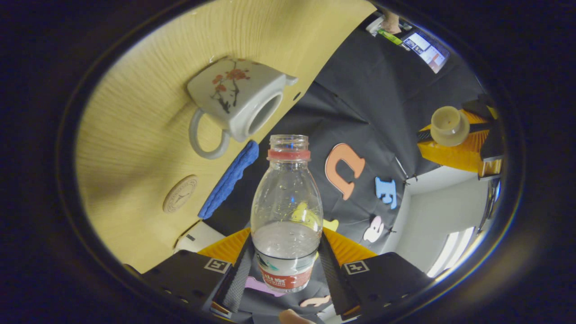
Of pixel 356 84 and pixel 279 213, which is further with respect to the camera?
pixel 356 84

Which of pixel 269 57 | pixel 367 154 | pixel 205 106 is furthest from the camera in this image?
pixel 367 154

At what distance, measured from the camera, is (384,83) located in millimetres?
660

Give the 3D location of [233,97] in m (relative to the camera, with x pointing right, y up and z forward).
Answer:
(-0.034, 0.047, 0.075)

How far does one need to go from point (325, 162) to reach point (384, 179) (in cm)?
68.5

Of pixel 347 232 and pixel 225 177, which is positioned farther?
pixel 347 232

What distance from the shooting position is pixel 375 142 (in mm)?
1101

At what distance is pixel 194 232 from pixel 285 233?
523 millimetres

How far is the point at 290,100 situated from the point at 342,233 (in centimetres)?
92.2

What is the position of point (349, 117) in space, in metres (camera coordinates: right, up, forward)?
(0.473, 0.431, 1.013)

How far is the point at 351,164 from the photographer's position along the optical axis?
93.1 cm

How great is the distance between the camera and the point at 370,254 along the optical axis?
7.2cm

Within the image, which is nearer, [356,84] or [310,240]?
[310,240]

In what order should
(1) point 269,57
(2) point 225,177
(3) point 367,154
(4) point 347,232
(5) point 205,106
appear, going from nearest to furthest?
(5) point 205,106 → (1) point 269,57 → (2) point 225,177 → (4) point 347,232 → (3) point 367,154

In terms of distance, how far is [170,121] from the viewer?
96mm

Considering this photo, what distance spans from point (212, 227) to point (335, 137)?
943 mm

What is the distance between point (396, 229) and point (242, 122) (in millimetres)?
1822

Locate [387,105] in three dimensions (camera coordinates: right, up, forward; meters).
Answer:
(0.656, 0.456, 0.726)

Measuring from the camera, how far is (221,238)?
490mm

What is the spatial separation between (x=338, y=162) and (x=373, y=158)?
41.8 centimetres

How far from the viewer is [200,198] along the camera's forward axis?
340 millimetres

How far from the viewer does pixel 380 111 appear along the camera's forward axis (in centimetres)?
80.3

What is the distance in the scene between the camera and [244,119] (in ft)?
0.276
